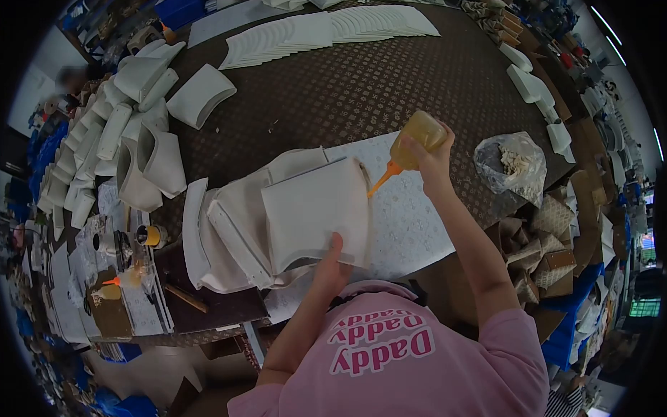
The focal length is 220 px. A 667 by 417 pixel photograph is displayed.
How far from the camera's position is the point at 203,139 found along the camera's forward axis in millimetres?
693

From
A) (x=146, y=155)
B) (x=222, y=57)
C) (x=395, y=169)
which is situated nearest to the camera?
(x=395, y=169)

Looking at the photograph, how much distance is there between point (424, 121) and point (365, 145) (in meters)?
0.383

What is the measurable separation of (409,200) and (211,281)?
62.6cm

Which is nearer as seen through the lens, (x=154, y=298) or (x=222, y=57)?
(x=154, y=298)

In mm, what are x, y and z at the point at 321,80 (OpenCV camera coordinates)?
(-45, -495, 752)

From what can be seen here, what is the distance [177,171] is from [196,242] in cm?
31.4

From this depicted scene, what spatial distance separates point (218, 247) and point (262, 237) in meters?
0.135

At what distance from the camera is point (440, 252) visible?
0.655 meters

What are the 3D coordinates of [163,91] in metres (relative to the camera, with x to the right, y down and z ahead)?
(-0.766, -0.543, 0.673)

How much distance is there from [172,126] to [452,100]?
1.179m

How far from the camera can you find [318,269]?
1.219 ft

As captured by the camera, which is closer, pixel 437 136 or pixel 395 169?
pixel 437 136

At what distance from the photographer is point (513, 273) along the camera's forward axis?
0.851m

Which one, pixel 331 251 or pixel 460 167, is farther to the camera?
pixel 460 167

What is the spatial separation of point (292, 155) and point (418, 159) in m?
0.363

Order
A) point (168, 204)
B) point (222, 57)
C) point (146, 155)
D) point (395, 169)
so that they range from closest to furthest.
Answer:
1. point (395, 169)
2. point (146, 155)
3. point (168, 204)
4. point (222, 57)

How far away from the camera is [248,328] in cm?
56.7

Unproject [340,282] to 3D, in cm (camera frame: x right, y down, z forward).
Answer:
(1.3, 13.4, 38.9)

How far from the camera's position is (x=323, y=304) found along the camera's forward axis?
14.67 inches

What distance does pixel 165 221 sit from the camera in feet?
2.089

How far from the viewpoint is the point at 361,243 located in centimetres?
39.3

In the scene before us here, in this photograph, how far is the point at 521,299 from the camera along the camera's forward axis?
89.3 centimetres
